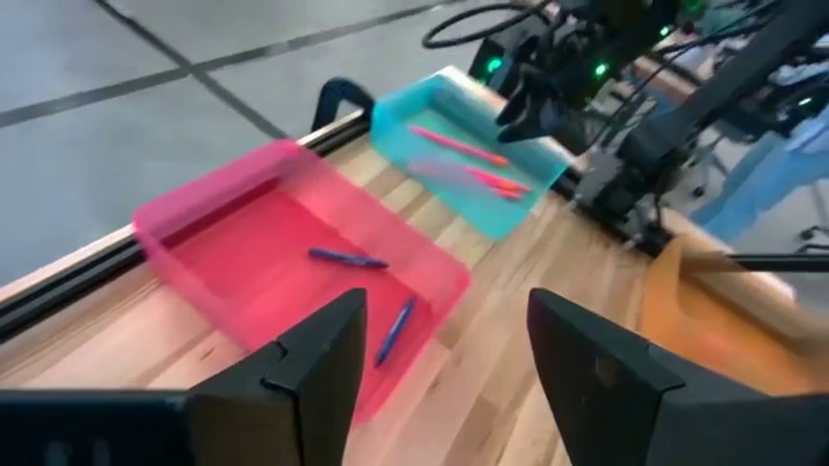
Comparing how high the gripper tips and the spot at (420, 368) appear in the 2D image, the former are higher.
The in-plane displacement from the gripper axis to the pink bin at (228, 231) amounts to 0.208 metres to the left and 0.087 metres down.
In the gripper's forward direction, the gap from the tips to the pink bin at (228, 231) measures 0.314 metres.
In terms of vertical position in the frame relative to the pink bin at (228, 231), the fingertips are further down.
